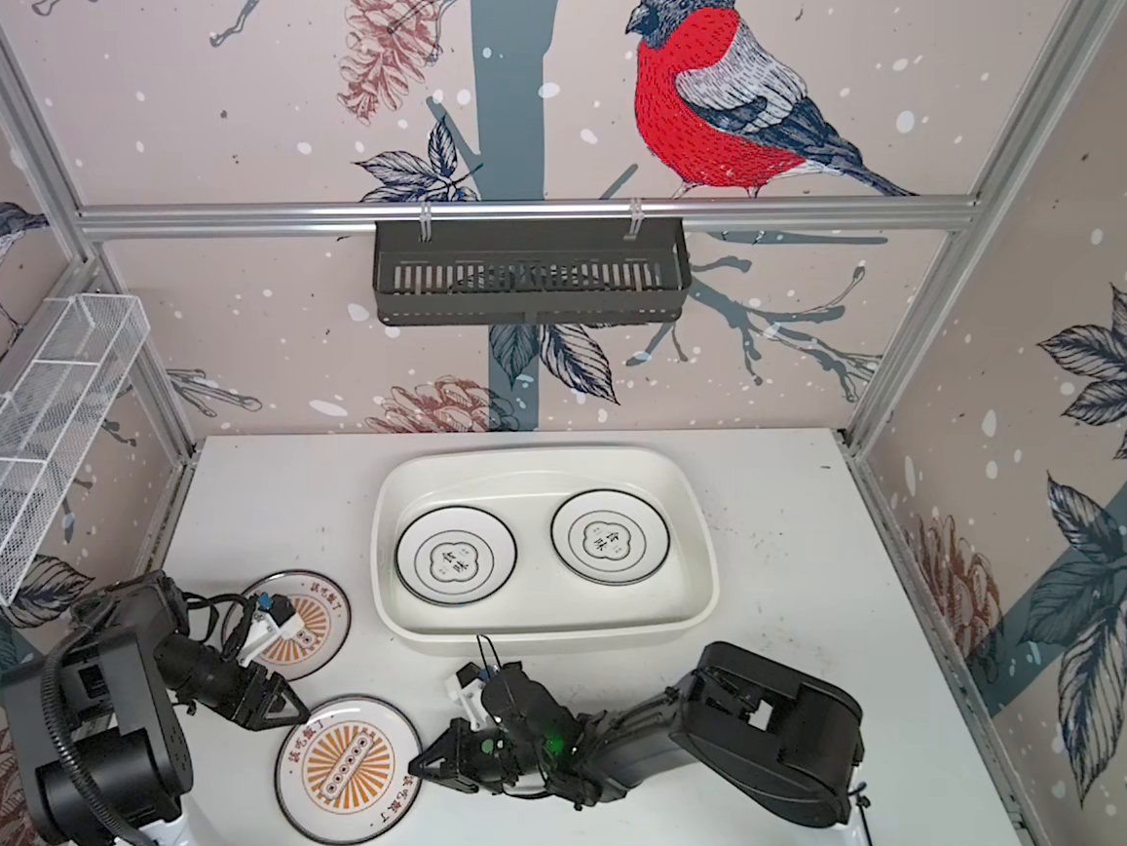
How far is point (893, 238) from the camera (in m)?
0.991
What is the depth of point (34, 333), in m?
0.864
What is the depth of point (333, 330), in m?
1.122
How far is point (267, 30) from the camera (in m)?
0.807
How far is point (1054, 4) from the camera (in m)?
0.776
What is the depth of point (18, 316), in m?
0.871
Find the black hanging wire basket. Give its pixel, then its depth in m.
(484, 271), 1.080 m
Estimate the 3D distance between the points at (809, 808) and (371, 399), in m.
0.927
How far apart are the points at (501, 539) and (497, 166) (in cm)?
51.8
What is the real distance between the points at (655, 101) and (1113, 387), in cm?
59.5
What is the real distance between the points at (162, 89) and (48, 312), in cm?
30.7
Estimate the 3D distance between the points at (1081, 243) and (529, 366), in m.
0.703
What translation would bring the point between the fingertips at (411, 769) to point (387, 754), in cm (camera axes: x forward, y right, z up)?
1.5, -3.2, 1.2
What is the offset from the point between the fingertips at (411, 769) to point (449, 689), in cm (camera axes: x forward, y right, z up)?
1.8, 4.6, 9.3
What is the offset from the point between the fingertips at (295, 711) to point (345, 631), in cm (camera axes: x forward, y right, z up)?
11.3, 3.9, 7.7
